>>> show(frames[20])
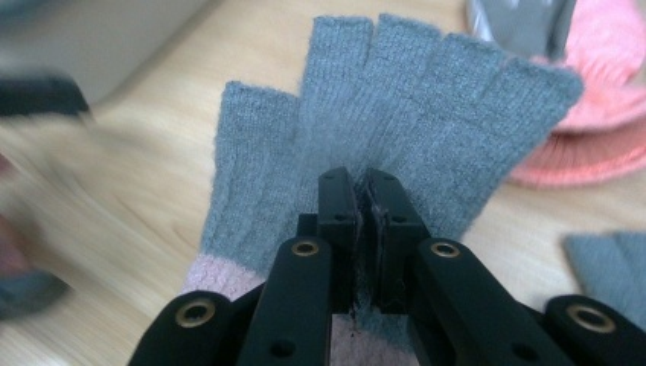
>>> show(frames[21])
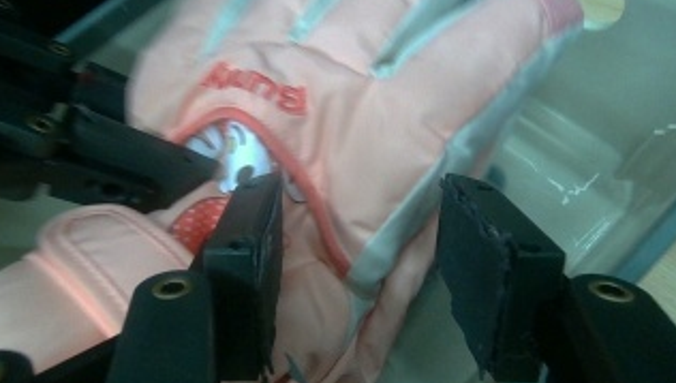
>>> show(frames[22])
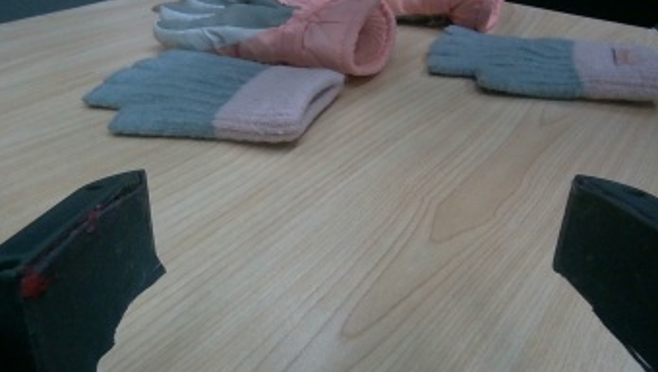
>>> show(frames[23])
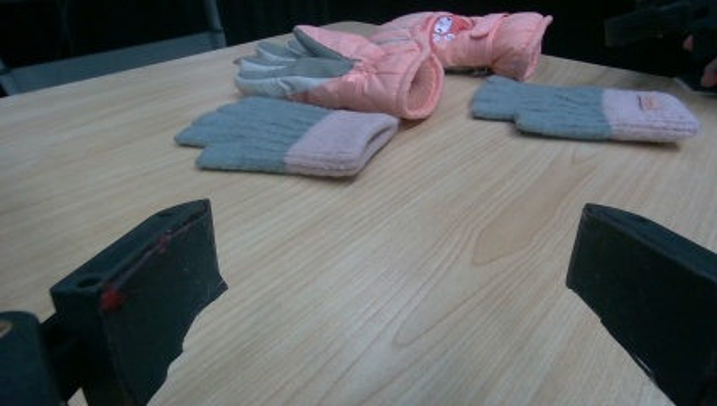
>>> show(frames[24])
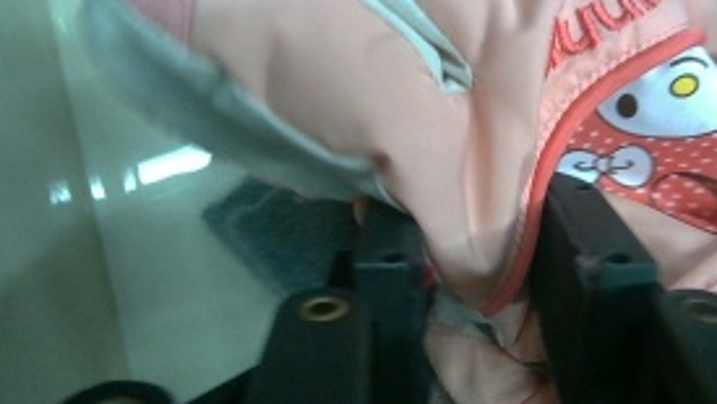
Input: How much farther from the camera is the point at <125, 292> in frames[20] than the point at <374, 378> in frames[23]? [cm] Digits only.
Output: 4.9
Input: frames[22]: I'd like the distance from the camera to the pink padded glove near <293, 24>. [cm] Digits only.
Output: 28.8
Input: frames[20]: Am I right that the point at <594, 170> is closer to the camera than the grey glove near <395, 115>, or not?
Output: No.
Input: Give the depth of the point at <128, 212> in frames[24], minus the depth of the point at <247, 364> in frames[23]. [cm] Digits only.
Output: 3.5
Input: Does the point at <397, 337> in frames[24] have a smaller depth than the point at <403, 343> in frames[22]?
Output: Yes.
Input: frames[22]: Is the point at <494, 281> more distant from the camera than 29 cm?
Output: No.
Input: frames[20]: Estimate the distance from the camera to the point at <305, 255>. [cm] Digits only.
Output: 7.0
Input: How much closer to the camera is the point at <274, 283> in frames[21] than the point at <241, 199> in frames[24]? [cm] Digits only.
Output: 8.8
